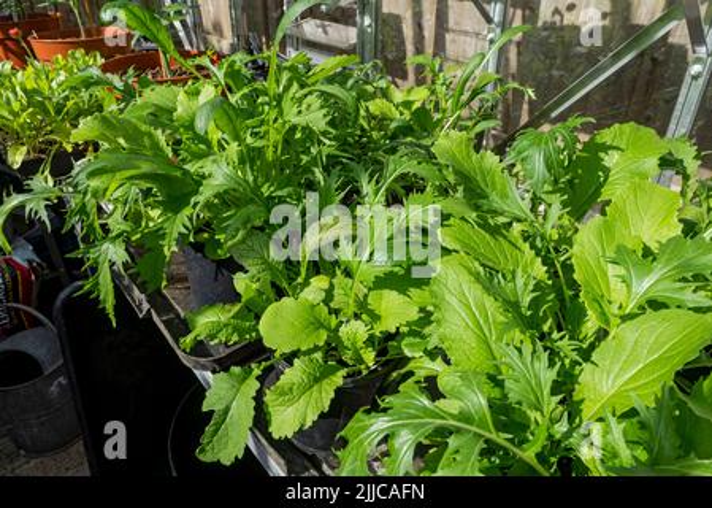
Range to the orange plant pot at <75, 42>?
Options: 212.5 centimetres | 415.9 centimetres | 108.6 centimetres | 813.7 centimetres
212.5 centimetres
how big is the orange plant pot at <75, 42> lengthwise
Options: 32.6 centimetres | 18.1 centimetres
32.6 centimetres
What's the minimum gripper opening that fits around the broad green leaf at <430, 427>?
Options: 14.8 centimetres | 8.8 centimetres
8.8 centimetres
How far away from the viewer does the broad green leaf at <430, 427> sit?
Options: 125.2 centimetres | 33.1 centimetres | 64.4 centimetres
64.4 centimetres
